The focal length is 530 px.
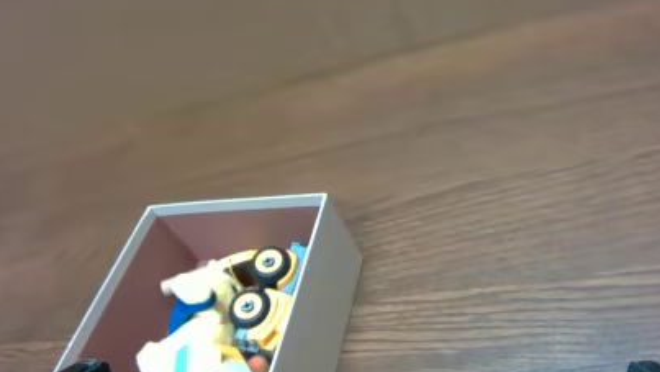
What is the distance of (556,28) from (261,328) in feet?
1.583

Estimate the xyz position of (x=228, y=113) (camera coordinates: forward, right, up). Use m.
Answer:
(0.764, -0.142, 0.102)

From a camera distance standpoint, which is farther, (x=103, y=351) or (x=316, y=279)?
(x=103, y=351)

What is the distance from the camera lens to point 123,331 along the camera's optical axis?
0.469 meters

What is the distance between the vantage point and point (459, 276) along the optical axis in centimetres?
44.1

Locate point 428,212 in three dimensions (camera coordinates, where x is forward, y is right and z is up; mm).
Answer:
(501, 94, -25)

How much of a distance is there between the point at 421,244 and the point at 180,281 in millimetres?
210

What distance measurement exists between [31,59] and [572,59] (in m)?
0.719

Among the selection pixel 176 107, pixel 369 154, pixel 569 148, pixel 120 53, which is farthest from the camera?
pixel 176 107

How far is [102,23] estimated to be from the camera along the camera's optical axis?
720 millimetres

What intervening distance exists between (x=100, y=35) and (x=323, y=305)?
1.741 feet

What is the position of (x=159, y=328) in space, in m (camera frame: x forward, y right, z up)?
(0.507, -0.160, -0.135)

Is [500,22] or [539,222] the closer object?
[539,222]

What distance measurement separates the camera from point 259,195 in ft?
2.017

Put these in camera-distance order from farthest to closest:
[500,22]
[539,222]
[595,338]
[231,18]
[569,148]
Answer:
[231,18] > [500,22] > [569,148] > [539,222] > [595,338]

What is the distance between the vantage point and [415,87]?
641 millimetres

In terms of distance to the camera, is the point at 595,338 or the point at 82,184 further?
the point at 82,184

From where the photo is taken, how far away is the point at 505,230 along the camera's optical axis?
0.455 m

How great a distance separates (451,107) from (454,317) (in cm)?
26.3

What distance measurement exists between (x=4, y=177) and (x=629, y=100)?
2.992 feet

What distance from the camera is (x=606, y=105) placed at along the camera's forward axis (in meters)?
0.506

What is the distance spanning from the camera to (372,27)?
0.678 meters

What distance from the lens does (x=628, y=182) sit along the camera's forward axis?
1.441 ft
